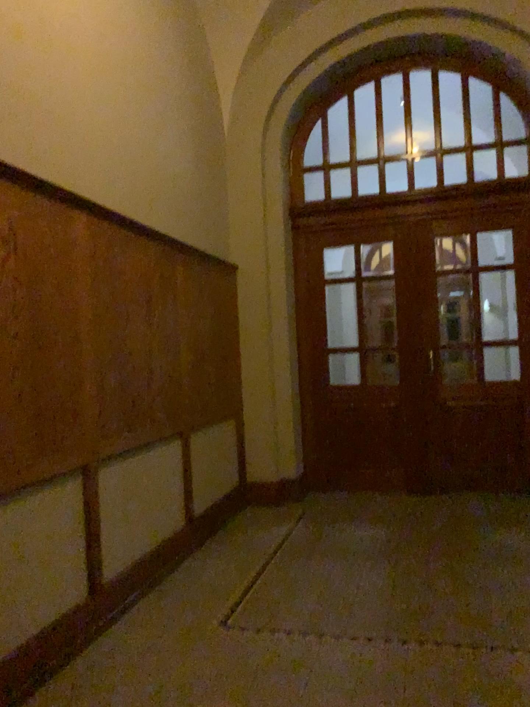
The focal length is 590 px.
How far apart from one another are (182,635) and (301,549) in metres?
1.38

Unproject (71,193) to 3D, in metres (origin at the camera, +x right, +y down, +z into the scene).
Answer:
(-0.99, -0.78, 3.05)

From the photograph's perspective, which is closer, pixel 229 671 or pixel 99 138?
pixel 229 671

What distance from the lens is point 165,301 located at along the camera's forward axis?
4062 millimetres

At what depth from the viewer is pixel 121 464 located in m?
3.43

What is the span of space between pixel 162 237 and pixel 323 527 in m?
2.57

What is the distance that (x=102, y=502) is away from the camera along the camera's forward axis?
10.5 feet

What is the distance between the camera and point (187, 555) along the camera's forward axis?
4176 millimetres

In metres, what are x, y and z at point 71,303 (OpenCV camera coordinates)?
(-0.96, -0.21, 2.97)

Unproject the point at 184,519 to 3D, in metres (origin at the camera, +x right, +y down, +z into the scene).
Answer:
(-0.57, 1.24, 4.25)

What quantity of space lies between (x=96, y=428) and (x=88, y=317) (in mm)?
587

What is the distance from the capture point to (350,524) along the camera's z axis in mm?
4762

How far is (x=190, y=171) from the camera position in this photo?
4.80 meters

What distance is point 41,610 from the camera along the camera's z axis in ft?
8.80

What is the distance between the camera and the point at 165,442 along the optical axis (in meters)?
4.00

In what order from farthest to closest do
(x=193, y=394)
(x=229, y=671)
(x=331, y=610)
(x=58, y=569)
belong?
(x=193, y=394) → (x=331, y=610) → (x=58, y=569) → (x=229, y=671)

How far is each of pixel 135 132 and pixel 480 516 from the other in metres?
3.91

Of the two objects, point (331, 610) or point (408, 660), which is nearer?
point (408, 660)

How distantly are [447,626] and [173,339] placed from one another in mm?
2432

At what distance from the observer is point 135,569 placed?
3.52m

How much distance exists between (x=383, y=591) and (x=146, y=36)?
3.95m

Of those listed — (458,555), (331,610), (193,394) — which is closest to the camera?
(331,610)

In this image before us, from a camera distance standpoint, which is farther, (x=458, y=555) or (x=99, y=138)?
(x=458, y=555)
